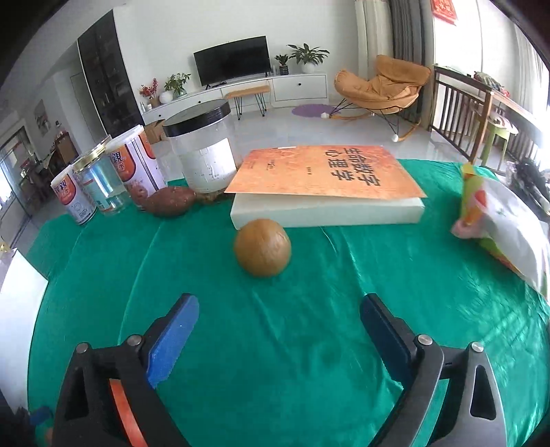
Input: Next, the distance between the brown round fruit located at (x=262, y=248) and the book located at (x=327, y=171).
Output: 12.0 centimetres.
Input: Compare the book with the brown round fruit: which one is closer to the camera?
Output: The brown round fruit.
Input: In this image, is the brown round fruit narrower than 9.8 centimetres? Yes or no?
Output: Yes.
